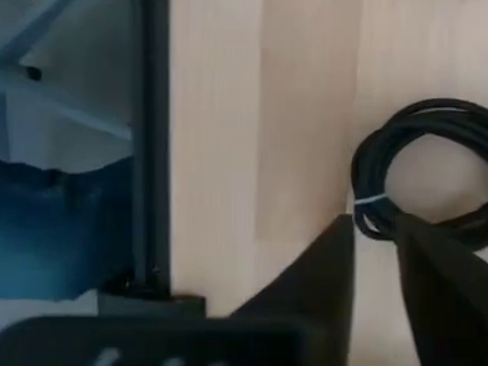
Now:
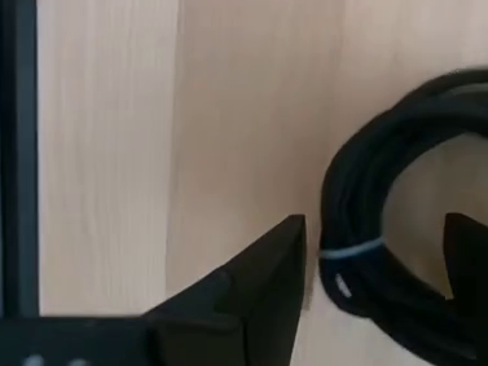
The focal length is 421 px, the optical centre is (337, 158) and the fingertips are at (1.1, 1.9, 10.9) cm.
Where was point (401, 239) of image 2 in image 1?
[397, 193]
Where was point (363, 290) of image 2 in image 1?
[380, 222]
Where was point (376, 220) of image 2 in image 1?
[382, 184]
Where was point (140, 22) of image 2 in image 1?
[236, 75]
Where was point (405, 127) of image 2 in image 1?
[396, 131]
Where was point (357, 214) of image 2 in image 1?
[372, 182]
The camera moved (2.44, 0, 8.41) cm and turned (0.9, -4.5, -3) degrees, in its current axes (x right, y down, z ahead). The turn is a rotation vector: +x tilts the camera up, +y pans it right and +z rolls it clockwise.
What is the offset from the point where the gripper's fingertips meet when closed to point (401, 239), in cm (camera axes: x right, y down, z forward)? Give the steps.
Match in image 1: (397, 193)
Lens distortion: small
Corrected for the turn = (397, 193) rotated by (-0.9, 4.5, 3) degrees = (429, 204)
Parallax in y = 204 - 239 = -35 px
Pixels from centre = 204 - 158 = 46 px
Depth = (focal length * move down - pixels from centre * move ahead) / parallax = (421 * 0 - 46 * 8.41) / (-35) = (0 - 386.86) / (-35) = -386.86 / (-35) = 11.1 cm
Right of the camera = (x - centre x) * depth / focal length = (401 - 337) * 11.1 / 421 = 1.7 cm
Down from the camera = (y - centre y) * depth / focal length = (239 - 158) * 11.1 / 421 = 2.1 cm
From the fingertips = (right, down, depth) - fingertips = (1.7, 2.1, 11.1) - (1.1, 1.9, 10.9) = (0.6, 0.2, 0.2) cm
Between the fingers? yes
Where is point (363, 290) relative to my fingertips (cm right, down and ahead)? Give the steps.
Match in image 1: (380, 222)
Lens distortion: small
Corrected for the turn = (380, 222) rotated by (-0.9, 4.5, 3) degrees = (410, 233)
Parallax in y = 233 - 290 = -57 px
Pixels from centre = 233 - 158 = 75 px
Depth = (focal length * move down - pixels from centre * move ahead) / parallax = (421 * 0 - 75 * 8.41) / (-57) = (0 - 630.75) / (-57) = -630.75 / (-57) = 11.1 cm
Right of the camera = (x - centre x) * depth / focal length = (363 - 337) * 11.1 / 421 = 0.7 cm
Down from the camera = (y - centre y) * depth / focal length = (290 - 158) * 11.1 / 421 = 3.5 cm
From the fingertips = (right, down, depth) - fingertips = (0.7, 3.5, 11.1) - (1.1, 1.9, 10.9) = (-0.4, 1.6, 0.2) cm
Between the fingers? maybe
